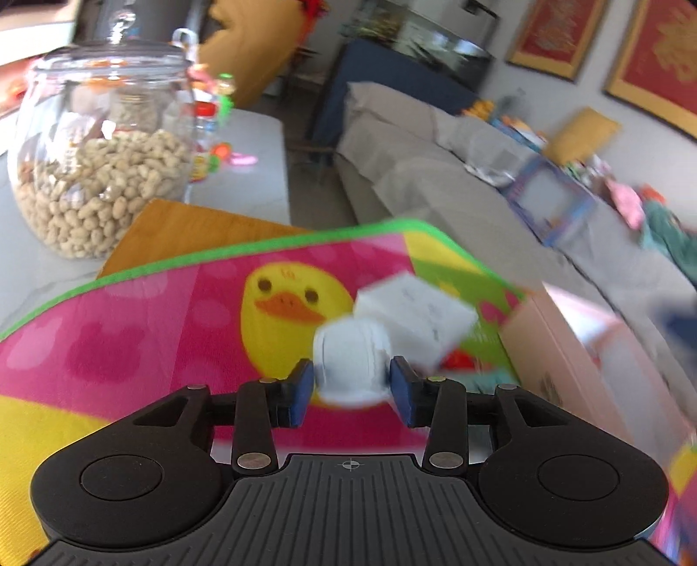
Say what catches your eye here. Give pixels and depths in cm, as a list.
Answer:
- white box (418,315): 21.5 cm
- play mat (130,348): 14.2 cm

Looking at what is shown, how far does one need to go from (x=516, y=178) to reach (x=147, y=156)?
1.440 meters

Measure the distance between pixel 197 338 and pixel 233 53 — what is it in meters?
1.744

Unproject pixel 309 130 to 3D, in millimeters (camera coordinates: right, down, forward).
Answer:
(-274, -1089, 2083)

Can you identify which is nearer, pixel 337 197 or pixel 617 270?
pixel 617 270

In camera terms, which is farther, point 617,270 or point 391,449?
point 617,270

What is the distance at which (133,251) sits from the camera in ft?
0.686

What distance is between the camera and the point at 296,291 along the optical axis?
0.232 meters

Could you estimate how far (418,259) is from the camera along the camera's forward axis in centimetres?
33.9

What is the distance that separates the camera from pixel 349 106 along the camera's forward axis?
1.752 metres

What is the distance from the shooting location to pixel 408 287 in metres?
0.247

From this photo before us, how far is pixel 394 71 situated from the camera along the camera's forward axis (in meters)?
1.720

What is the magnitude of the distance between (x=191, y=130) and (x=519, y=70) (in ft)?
7.103

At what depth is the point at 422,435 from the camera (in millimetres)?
180

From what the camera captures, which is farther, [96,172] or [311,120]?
[311,120]

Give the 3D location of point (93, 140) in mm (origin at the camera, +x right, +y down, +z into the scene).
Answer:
(-286, -163, 251)

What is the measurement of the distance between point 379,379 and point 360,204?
1.308 m

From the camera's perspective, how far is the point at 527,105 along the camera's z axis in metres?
1.528
